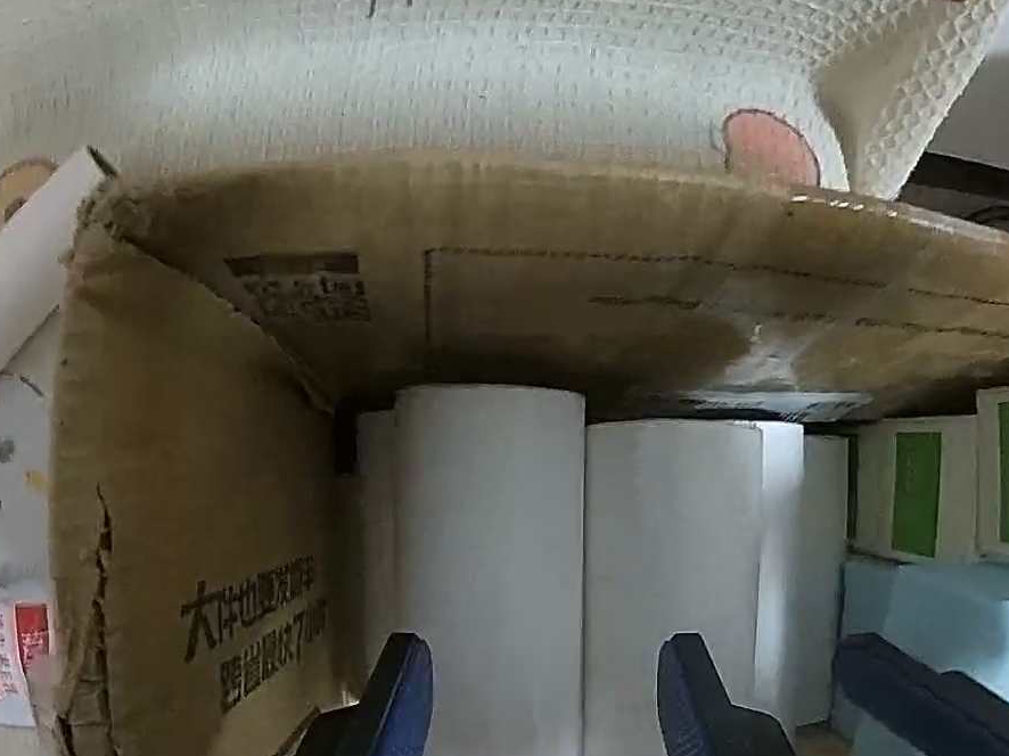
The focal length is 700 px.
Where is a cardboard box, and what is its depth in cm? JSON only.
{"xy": [237, 310], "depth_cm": 10.7}
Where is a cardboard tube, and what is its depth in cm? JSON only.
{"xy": [9, 289], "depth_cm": 20.4}
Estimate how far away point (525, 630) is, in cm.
14.5
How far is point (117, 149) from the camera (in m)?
0.24
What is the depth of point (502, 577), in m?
0.14
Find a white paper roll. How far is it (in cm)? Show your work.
Pixel: (490, 459)
Edges: (398, 610), (581, 611)
Apparent size = sqrt((581 - 398)**2 + (611 - 610)**2) = 183 px
Real size ~ 4.0 cm
Depth = focal length * real size / apparent size = 700 * 4.0 / 183 = 15.3 cm
